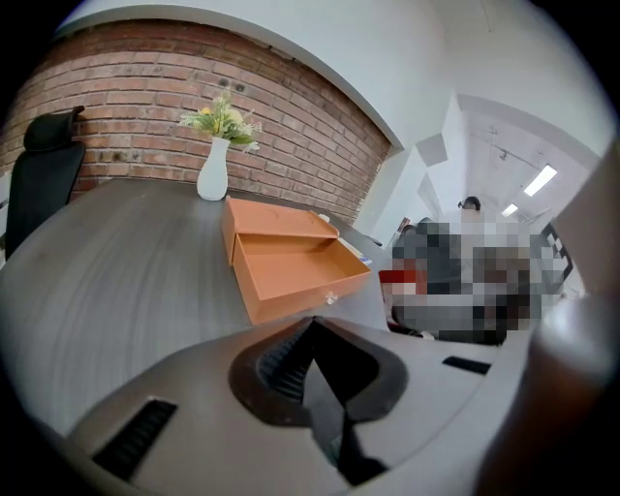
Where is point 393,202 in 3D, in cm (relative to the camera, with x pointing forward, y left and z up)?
(101.6, -64.8, 34.4)

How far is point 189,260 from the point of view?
7.80 inches

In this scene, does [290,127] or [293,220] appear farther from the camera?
[290,127]

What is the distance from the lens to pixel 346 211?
108.4cm

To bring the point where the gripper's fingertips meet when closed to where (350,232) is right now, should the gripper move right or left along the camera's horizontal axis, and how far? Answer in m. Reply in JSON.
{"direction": "right", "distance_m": 0.194}

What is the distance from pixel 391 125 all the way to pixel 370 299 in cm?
100.1

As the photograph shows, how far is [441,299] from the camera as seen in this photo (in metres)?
0.087

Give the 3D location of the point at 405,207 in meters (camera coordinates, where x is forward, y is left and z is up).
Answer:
(1.148, -0.852, 0.354)

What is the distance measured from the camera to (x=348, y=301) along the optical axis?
265 millimetres

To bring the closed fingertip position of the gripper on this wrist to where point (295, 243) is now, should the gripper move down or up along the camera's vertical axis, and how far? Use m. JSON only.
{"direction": "up", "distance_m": 0.061}

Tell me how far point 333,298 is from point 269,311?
0.106 metres

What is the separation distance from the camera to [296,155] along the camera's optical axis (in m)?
0.670

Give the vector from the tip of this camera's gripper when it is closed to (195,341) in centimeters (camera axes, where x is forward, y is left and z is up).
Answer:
(0.4, 12.8, -4.6)

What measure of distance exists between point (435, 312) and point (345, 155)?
0.950 metres

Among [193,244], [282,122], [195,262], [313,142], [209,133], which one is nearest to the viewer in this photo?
[195,262]

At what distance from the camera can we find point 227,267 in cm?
22.2

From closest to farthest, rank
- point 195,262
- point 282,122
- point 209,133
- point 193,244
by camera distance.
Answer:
point 195,262 < point 193,244 < point 209,133 < point 282,122

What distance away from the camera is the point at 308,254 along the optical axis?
1.151 feet

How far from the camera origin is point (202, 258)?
0.705 ft

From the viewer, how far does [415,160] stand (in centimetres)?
87.0

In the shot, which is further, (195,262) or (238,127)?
(238,127)

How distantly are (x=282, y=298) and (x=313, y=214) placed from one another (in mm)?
303

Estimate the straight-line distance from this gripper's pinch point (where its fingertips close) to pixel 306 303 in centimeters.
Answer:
9.6

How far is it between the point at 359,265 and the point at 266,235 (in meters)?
0.203

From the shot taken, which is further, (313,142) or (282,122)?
(313,142)

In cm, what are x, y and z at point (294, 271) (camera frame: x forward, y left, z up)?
(28.1, 2.9, -4.8)

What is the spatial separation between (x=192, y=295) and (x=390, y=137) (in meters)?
1.236
